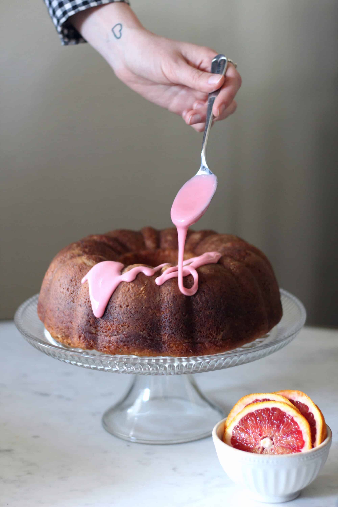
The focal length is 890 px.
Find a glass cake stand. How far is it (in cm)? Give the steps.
Pixel: (162, 378)
Endpoints: (28, 342), (300, 330)
Apparent span = sqrt((300 - 28)**2 + (342 - 330)**2) = 272 px
Physical span ~ 28.7 cm
Depth = focal length * physical span / apparent span = 890 * 28.7 / 272 = 93.9 cm
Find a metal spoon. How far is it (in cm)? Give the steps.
Pixel: (211, 97)
Endpoints: (202, 173), (219, 55)
Apparent span = sqrt((219 - 202)**2 + (173 - 55)**2) = 119 px
Physical span ~ 12.9 cm
Depth = focal length * physical span / apparent span = 890 * 12.9 / 119 = 96.5 cm
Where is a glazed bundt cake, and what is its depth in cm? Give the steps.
Pixel: (163, 306)
Endpoints: (39, 296), (278, 294)
Apparent span = sqrt((278 - 39)**2 + (296 - 294)**2) = 239 px
Physical span ~ 24.3 cm
Depth = focal length * physical span / apparent span = 890 * 24.3 / 239 = 90.5 cm
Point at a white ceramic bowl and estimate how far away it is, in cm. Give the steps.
Pixel: (270, 468)
Endpoints: (220, 463), (317, 473)
Apparent span = sqrt((317 - 220)**2 + (473 - 463)**2) = 98 px
Physical span ~ 8.4 cm
Depth = focal length * physical span / apparent span = 890 * 8.4 / 98 = 76.3 cm
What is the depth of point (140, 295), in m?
0.878
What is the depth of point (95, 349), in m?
0.893
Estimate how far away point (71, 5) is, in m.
1.060
